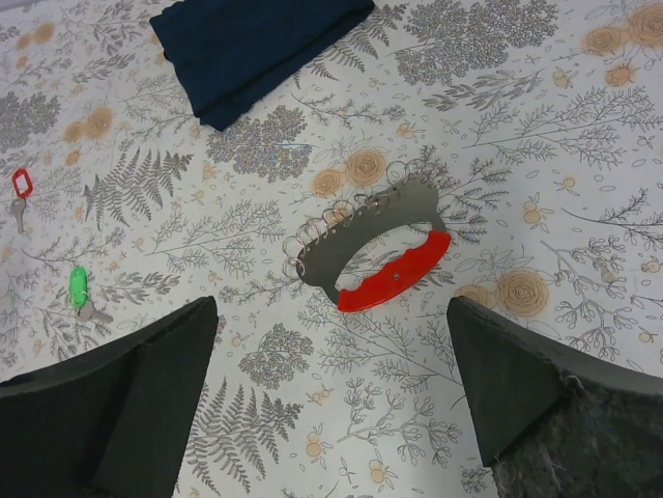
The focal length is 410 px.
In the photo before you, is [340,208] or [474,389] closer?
[474,389]

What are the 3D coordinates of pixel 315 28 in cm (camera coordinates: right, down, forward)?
(-2.1, -24.0, 43.0)

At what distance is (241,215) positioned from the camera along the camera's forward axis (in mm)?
424

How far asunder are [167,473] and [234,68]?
432 mm

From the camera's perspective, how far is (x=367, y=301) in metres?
0.360

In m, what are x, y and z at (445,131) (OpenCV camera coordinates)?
(0.105, -0.116, 0.382)

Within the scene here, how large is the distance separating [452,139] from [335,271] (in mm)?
165

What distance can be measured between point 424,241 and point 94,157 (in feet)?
1.389

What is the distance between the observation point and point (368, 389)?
0.347 metres

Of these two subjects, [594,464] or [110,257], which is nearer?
[594,464]

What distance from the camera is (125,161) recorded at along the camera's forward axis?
490 millimetres

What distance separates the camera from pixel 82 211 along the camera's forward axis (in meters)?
0.491

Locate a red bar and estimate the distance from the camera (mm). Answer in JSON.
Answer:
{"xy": [399, 274], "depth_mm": 359}

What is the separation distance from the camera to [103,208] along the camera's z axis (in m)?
0.482

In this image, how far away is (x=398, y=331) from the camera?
35.1cm

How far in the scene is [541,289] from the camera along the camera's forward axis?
327mm

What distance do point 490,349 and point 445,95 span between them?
338 mm

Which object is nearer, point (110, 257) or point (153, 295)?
point (153, 295)
